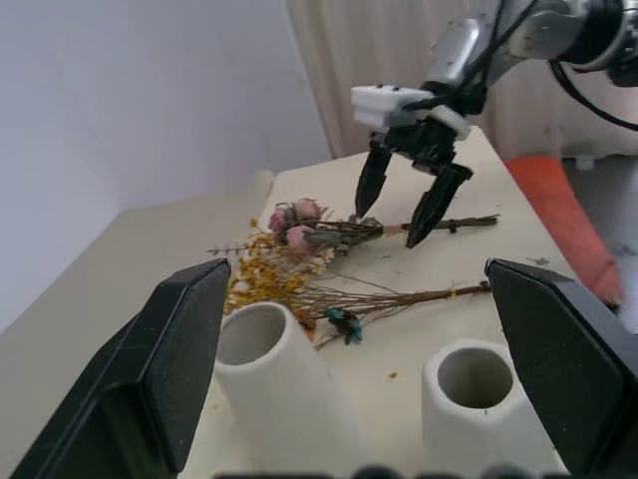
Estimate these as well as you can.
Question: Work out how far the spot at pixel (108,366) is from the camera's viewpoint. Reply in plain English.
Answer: Maybe 6.0 cm.

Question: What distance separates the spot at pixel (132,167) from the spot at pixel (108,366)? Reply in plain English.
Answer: approx 96.4 cm

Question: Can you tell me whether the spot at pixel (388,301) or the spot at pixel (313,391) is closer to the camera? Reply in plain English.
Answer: The spot at pixel (313,391) is closer.

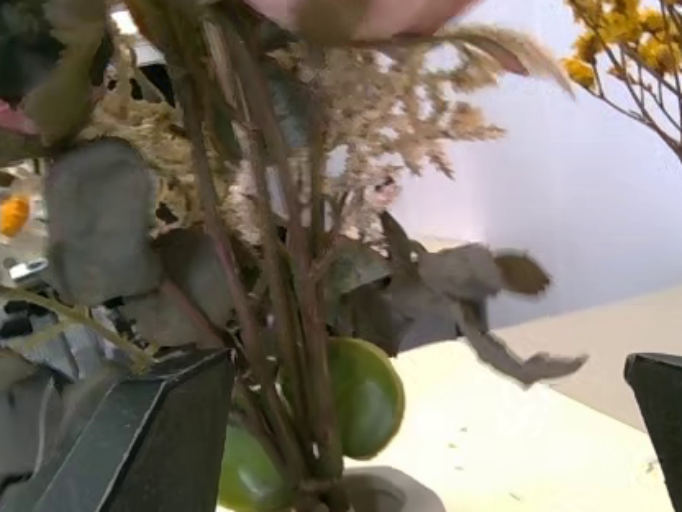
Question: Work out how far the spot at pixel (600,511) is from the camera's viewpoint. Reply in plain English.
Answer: Maybe 34.6 cm.

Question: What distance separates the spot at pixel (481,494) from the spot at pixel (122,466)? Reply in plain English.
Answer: approx 36.5 cm

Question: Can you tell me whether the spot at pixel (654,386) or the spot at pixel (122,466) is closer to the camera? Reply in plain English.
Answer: The spot at pixel (122,466) is closer.

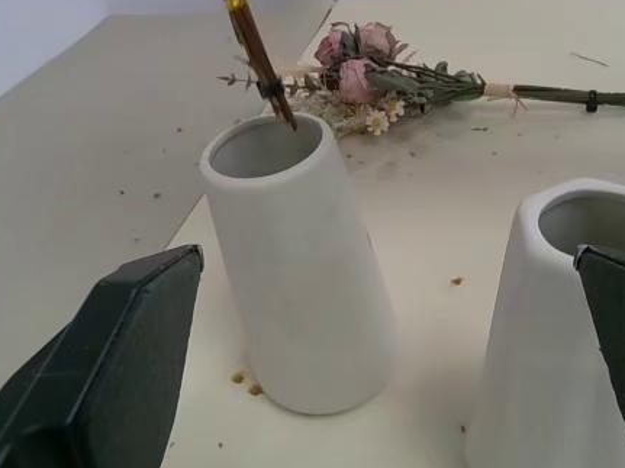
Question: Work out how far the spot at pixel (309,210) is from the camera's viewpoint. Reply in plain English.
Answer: Maybe 21.7 cm.

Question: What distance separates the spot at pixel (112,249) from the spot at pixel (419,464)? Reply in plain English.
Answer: approx 26.8 cm

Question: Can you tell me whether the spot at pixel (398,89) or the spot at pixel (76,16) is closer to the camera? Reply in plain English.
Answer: The spot at pixel (398,89) is closer.

